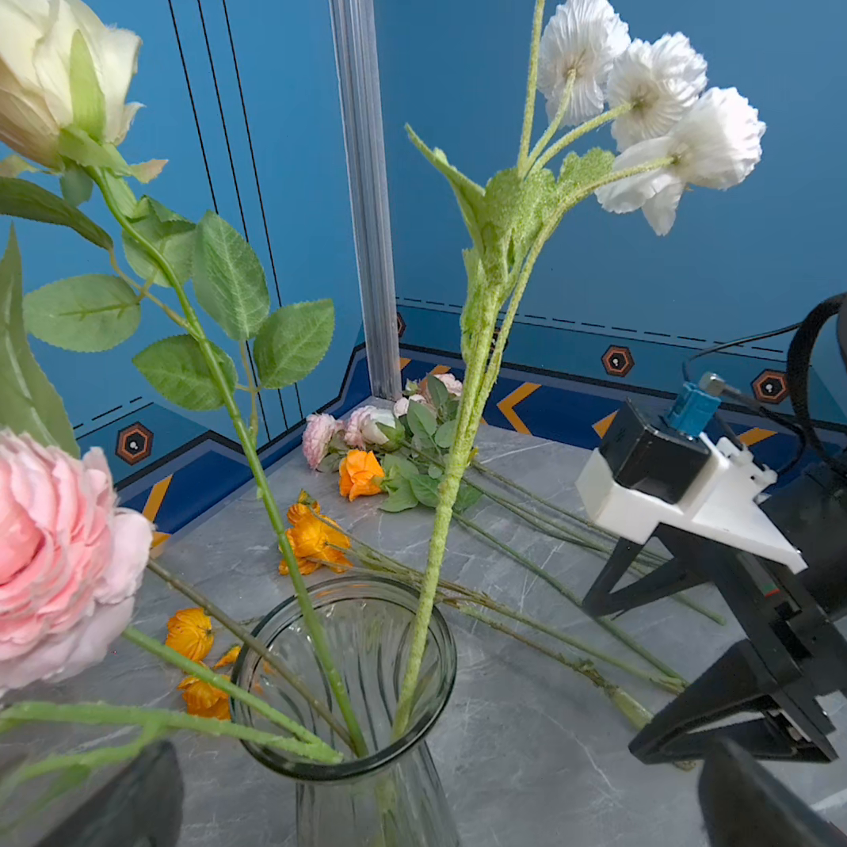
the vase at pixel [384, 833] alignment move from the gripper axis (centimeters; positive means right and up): [-2.6, -17.9]
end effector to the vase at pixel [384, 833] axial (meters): 0.096
